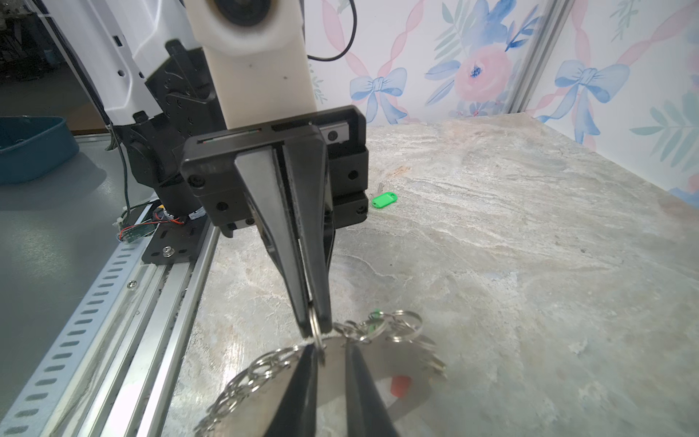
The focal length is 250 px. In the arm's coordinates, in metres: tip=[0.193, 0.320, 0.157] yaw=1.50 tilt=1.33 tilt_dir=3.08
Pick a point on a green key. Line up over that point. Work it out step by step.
Green key: at (384, 199)
Spot straight below the gripper: below the image
Offset right in the image ≈ 0.089 m
Offset up in the image ≈ 0.279 m
Image right, in the arm's axes = (cos(yaw), sin(yaw)) = (cos(1.50), sin(1.50)) = (0.071, 0.997)
Image up, in the arm's axes = (-sin(yaw), cos(yaw)) = (-0.997, 0.071)
Move = offset right × image right + offset up × image up = 0.089 × (0.071, 0.997) + 0.279 × (-0.997, 0.071) = (-0.272, 0.109) m
New position = tip + move = (0.193, 0.320) + (-0.272, 0.109) = (-0.079, 0.429) m
Distance to move = √((-0.272)² + 0.109²) = 0.293 m
Lined up to begin with (within 0.02 m)? 0.293 ≥ 0.02, so no
